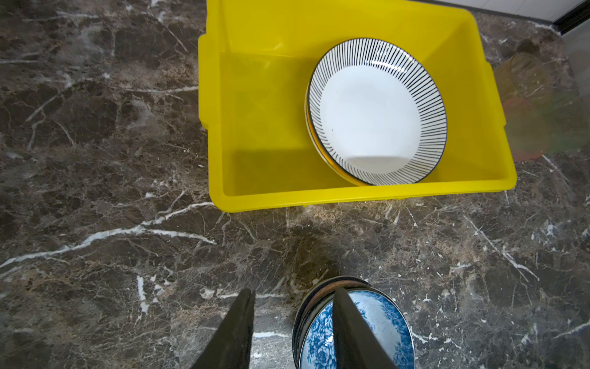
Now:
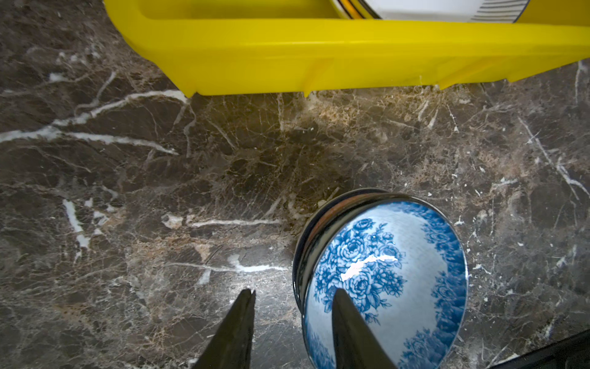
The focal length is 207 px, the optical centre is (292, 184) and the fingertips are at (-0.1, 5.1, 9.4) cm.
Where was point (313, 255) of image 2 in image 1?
[306, 325]
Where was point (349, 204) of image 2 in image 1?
[331, 289]
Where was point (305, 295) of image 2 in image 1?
[300, 356]
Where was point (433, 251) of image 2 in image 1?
[391, 325]
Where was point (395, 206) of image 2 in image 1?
[359, 293]
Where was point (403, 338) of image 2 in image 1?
out of view
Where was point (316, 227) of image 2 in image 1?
[309, 304]
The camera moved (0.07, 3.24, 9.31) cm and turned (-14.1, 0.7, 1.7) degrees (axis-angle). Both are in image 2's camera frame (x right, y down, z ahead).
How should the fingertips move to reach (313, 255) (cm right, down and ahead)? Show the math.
Same point in image 1: (306, 325)
Lens distortion: small
With the camera's turn undone = (306, 325) rotated by (14.1, -0.7, -1.7) degrees = (305, 260)
Parallax in x = 305 − 313 = -8 px, too small to triangulate
Depth by eye ≈ 12.1 cm
Right of the camera ≈ 1.2 cm
Down from the camera ≈ 3.9 cm
From the fingertips = (right, down, depth) − fingertips = (1.2, 3.9, 12.1) − (-0.1, 5.1, 9.4) = (1.3, -1.2, 2.7) cm
Is that point where the fingertips would close? no
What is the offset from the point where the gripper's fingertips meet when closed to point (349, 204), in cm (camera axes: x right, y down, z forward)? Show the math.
Same point in image 1: (331, 289)
Lens distortion: small, but non-square pixels can throw off triangulation
Depth by eye ≈ 13.5 cm
Right of the camera = (x − centre x) × depth / focal length = (349 − 292) × 13.5 / 207 = 3.7 cm
Down from the camera = (y − centre y) × depth / focal length = (204 − 184) × 13.5 / 207 = 1.3 cm
From the fingertips = (right, down, depth) − fingertips = (3.7, 1.3, 13.5) − (-0.1, 5.1, 9.4) = (3.8, -3.8, 4.1) cm
Is that point where the fingertips would close? no
